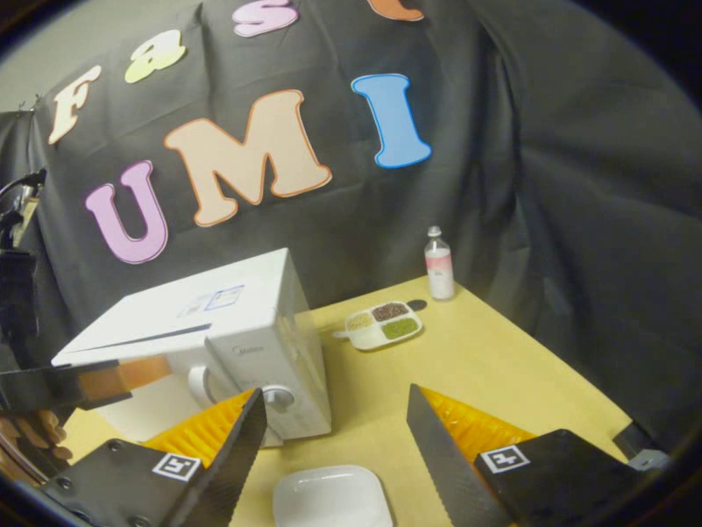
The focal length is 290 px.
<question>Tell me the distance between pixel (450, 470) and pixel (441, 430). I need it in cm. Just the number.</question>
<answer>2.2</answer>
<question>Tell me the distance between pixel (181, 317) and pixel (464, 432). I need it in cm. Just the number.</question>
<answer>34.1</answer>
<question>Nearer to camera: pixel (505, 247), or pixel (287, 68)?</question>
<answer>pixel (287, 68)</answer>
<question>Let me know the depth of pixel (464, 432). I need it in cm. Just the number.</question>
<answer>8.7</answer>
